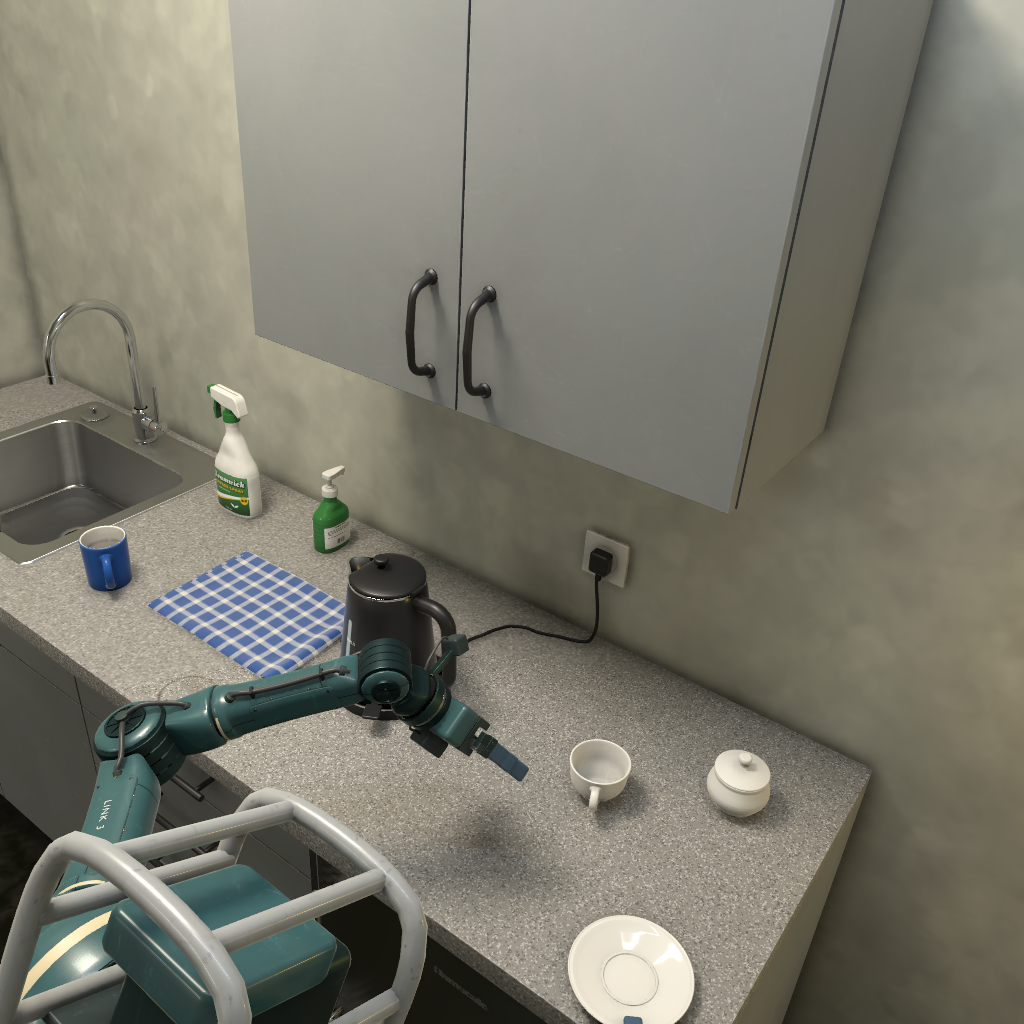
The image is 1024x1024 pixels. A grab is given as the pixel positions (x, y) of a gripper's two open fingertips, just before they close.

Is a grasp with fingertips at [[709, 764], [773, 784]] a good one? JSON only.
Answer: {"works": true}

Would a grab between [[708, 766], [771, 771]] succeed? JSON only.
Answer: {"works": true}

